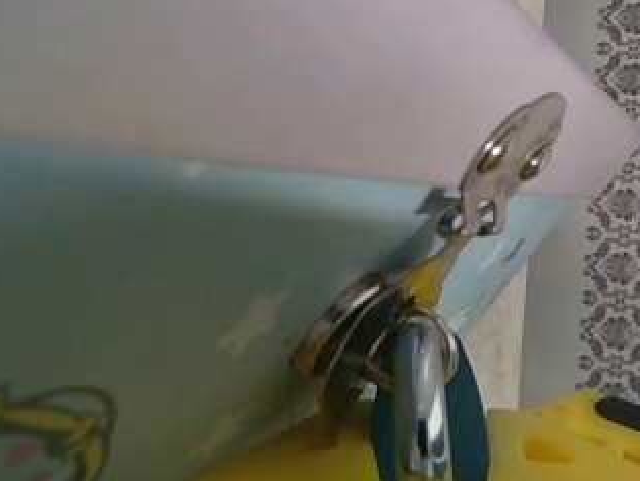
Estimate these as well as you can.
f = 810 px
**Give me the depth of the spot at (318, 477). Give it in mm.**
The spot at (318, 477) sits about 76mm away.

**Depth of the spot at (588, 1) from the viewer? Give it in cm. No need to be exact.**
Approximately 74cm.

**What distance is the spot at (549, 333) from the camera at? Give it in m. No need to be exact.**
It's 0.74m away.

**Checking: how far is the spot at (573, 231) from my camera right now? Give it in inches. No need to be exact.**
It's about 29in away.

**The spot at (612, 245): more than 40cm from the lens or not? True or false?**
true

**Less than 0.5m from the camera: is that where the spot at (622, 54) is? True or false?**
false

